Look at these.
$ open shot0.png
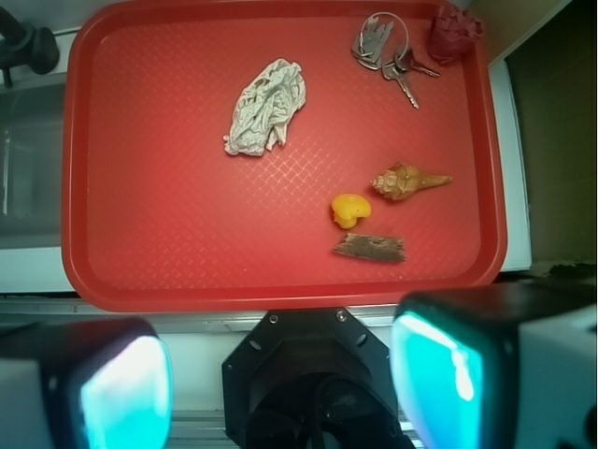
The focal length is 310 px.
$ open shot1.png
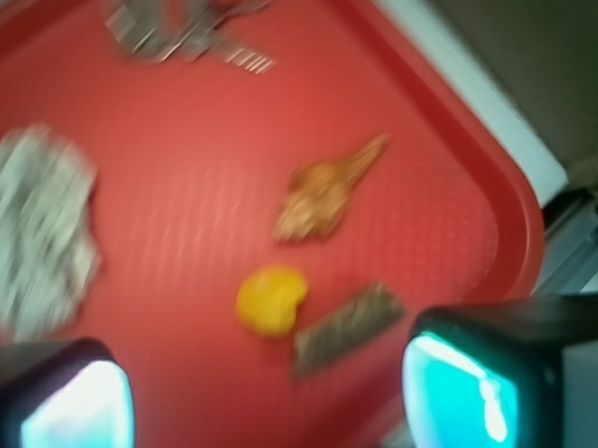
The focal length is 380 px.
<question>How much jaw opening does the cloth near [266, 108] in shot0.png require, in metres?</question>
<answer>0.048 m</answer>
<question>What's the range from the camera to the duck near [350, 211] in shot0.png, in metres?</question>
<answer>0.264 m</answer>
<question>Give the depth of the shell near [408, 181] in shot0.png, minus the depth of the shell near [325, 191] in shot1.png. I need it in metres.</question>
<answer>0.084 m</answer>
